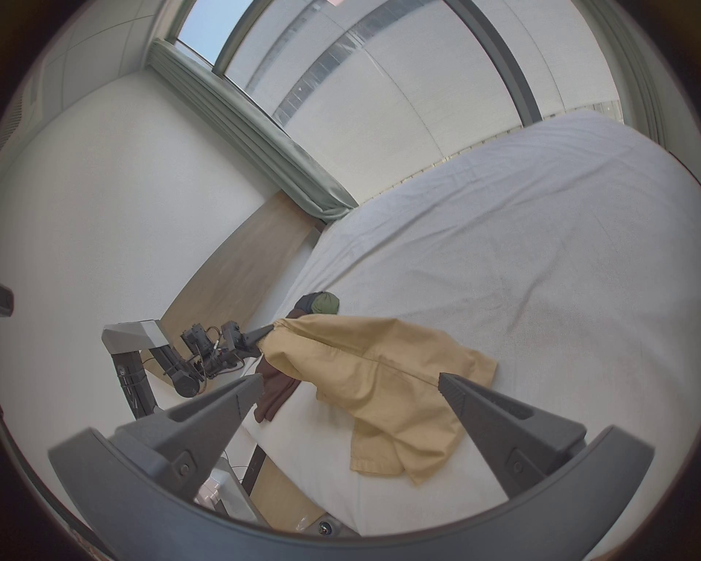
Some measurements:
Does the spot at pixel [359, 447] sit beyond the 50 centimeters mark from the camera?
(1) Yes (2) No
2
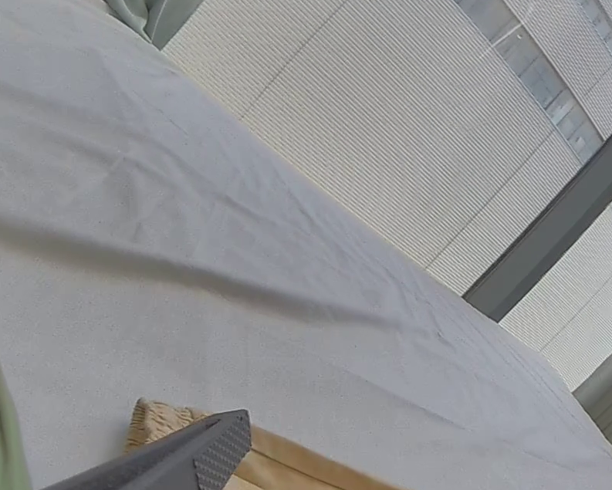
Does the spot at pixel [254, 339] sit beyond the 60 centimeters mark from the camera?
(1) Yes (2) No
2
